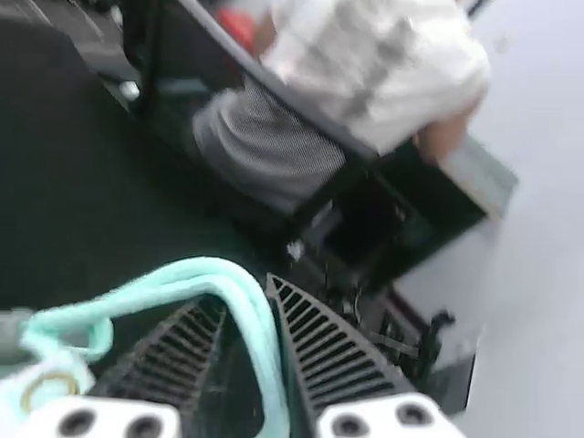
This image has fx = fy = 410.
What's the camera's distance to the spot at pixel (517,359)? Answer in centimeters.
115.8cm from the camera.
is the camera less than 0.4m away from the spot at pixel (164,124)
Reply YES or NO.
NO.
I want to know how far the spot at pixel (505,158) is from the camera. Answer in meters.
Around 1.659m.
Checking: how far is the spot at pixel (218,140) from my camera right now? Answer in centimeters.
About 73.6cm from the camera.
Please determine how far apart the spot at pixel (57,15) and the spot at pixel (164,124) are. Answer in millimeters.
About 1338mm, straight-line.
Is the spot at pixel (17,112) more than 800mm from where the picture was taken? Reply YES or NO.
NO.
